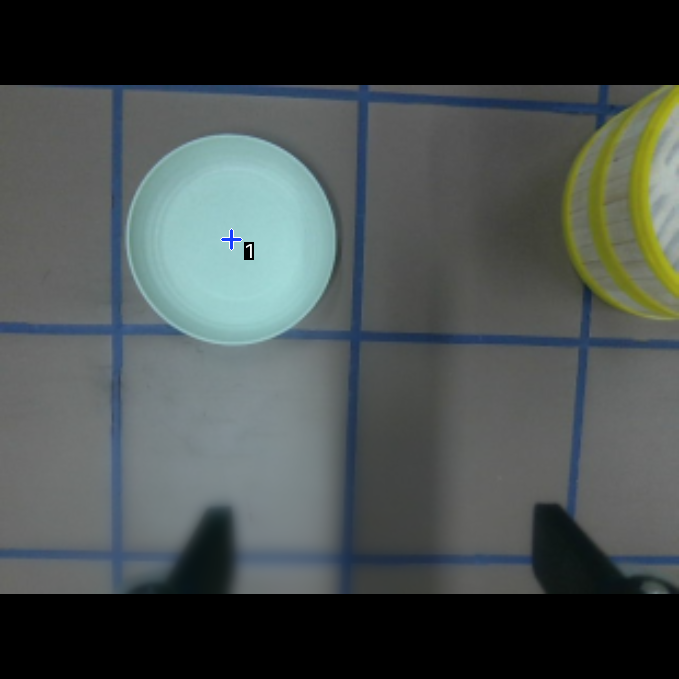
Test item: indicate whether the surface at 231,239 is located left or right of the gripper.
left
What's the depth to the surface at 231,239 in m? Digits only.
0.491
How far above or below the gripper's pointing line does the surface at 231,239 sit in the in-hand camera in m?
0.121 up
